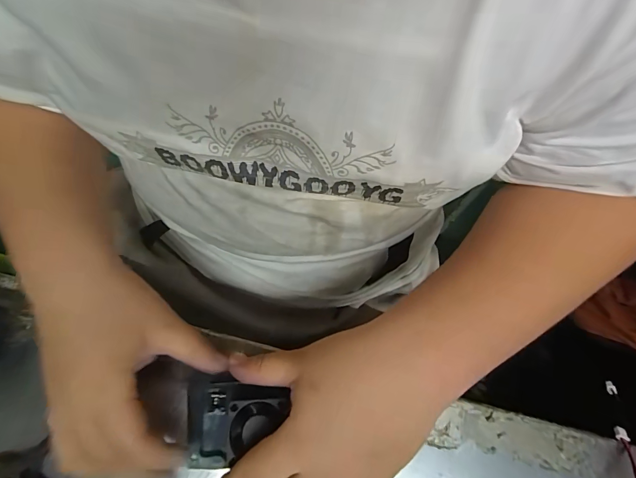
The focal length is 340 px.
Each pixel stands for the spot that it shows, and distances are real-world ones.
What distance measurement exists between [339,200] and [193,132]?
10.8 cm

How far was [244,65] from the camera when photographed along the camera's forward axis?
0.17 m

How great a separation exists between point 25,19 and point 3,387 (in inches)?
10.29

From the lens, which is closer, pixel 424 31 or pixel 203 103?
pixel 424 31

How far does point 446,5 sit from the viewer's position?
13.4 cm

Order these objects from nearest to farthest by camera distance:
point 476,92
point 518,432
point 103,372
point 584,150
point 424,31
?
point 424,31, point 476,92, point 103,372, point 584,150, point 518,432

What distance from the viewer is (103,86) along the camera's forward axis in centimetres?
18.6

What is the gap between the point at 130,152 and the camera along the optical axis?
235 mm

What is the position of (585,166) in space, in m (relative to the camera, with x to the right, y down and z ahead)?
(0.167, -0.046, 0.220)

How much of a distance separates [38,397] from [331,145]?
11.93 inches

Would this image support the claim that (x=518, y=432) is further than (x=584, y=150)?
Yes

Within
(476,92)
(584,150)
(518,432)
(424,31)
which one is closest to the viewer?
(424,31)

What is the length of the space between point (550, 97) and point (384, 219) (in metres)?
0.13

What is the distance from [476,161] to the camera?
0.20m

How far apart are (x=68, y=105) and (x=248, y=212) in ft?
0.45

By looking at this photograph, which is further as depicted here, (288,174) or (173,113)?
(288,174)

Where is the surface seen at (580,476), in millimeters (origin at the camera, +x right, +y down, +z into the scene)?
(188, 171, 256)

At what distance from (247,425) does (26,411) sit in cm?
18.6

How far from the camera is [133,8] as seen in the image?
15.1 cm

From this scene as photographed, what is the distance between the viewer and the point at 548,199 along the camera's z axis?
241mm

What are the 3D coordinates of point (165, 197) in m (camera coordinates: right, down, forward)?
(-0.131, -0.036, 0.280)

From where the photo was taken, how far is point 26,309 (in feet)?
0.91

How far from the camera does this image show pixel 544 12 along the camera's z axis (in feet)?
0.45
